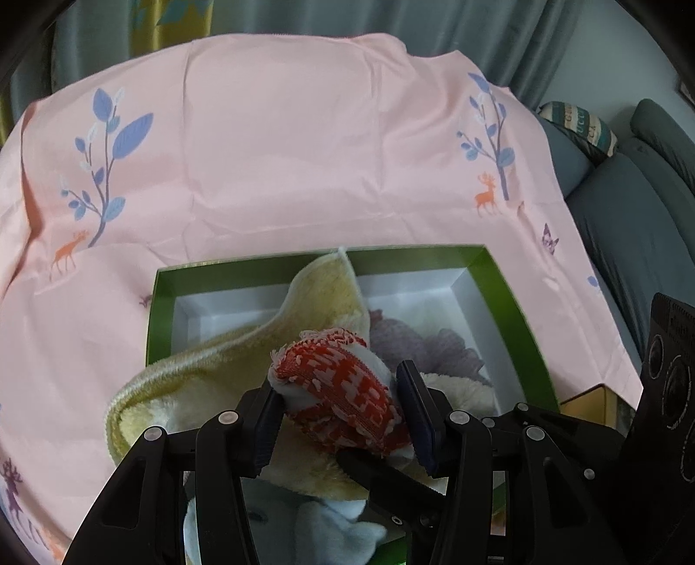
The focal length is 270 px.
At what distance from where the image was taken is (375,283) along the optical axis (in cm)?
22.9

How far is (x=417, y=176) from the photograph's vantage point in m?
0.351

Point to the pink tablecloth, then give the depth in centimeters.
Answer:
(282, 152), 28.4 centimeters

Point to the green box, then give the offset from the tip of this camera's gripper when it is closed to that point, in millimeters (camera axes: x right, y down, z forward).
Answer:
[499, 283], offset (138, -47, 80)

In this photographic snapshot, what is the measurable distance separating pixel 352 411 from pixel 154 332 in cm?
12.4

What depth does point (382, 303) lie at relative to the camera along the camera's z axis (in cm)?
24.9

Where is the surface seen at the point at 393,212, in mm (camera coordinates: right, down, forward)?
(62, -108, 330)

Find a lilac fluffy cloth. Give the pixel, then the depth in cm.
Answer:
(434, 352), 18.9 cm

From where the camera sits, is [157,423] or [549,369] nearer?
[157,423]

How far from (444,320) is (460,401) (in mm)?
139

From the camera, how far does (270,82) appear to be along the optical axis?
0.767 ft

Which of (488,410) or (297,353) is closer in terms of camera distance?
(297,353)

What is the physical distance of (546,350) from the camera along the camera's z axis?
10.35 inches

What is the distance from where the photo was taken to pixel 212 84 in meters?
0.207

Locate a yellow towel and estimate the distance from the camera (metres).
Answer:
[243, 370], 0.116 metres

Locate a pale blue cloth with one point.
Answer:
[343, 530]

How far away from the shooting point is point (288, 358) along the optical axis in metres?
0.094

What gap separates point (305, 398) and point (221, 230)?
0.235 metres

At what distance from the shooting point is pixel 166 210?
257mm

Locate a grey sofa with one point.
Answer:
(629, 217)

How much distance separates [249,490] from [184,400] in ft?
0.159

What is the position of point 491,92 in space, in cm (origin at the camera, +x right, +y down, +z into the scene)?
(25.4, -35.2, 30.8)

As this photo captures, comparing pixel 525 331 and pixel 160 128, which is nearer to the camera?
pixel 525 331
